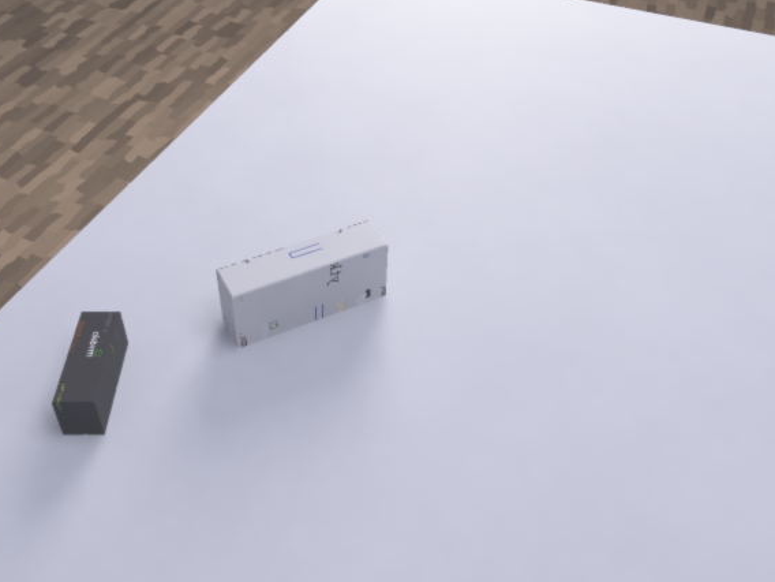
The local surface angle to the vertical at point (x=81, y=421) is 0°.
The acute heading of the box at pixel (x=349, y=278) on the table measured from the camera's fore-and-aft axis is 60°.
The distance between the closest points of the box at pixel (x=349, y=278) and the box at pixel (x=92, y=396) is 6 cm.
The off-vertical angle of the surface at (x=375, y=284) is 0°.
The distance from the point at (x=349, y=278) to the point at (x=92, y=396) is 16 cm.
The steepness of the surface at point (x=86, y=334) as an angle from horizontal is 0°.
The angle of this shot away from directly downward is 45°.
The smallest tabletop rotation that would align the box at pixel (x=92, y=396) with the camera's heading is 4°.
